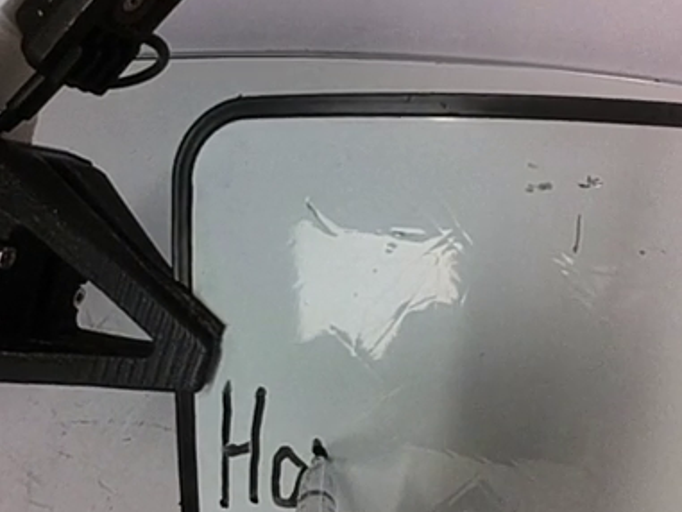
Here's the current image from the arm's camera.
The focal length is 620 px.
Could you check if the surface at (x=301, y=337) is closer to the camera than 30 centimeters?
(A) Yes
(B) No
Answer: A
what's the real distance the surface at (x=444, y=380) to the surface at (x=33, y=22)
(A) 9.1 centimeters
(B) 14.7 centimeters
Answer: B
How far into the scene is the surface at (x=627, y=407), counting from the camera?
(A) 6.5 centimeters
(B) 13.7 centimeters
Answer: B
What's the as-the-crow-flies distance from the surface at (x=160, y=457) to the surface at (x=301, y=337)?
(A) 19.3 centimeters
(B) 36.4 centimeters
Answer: A
